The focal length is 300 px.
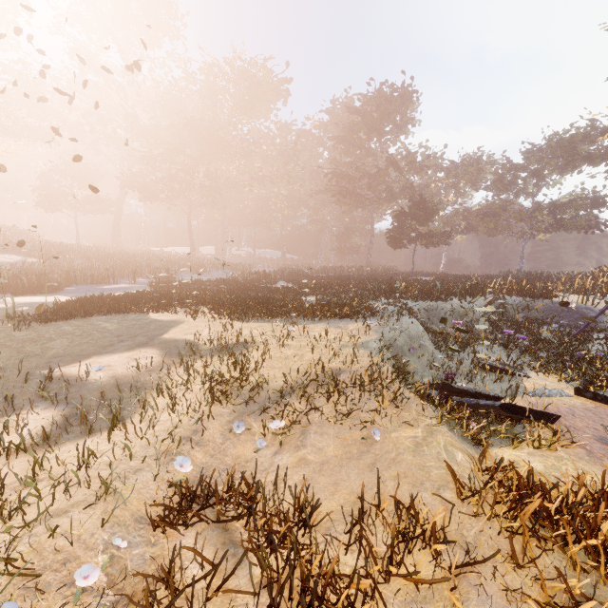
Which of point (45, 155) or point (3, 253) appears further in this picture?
point (45, 155)

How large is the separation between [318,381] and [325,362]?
1.02m

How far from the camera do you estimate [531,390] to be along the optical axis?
7375 mm

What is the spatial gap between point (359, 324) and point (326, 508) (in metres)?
6.74

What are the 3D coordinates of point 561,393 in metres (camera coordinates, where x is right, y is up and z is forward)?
(6.19, -2.15, 7.30)

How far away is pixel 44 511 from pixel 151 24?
202 feet

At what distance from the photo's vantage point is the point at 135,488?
3.76 m

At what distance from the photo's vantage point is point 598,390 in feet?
24.8

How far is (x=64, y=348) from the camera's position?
8133 mm

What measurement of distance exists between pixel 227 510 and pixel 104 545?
4.07 ft

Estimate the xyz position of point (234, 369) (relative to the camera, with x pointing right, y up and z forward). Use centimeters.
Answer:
(-153, -143, 666)

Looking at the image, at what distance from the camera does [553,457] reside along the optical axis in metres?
5.00

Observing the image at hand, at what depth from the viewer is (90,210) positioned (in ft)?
162

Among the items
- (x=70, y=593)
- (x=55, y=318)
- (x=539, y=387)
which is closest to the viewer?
(x=70, y=593)

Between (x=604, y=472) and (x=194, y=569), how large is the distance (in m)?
5.18

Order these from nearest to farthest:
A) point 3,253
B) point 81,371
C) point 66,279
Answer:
point 81,371 → point 66,279 → point 3,253

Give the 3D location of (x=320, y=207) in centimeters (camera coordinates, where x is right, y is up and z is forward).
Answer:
(384, 2226, 7019)

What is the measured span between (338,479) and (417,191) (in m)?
49.6

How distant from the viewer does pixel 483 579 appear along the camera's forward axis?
280cm

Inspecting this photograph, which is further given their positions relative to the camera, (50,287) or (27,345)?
(50,287)

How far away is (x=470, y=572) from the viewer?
266cm

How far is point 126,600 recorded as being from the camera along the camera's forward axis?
2.64 meters

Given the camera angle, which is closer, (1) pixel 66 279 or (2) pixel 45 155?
(1) pixel 66 279
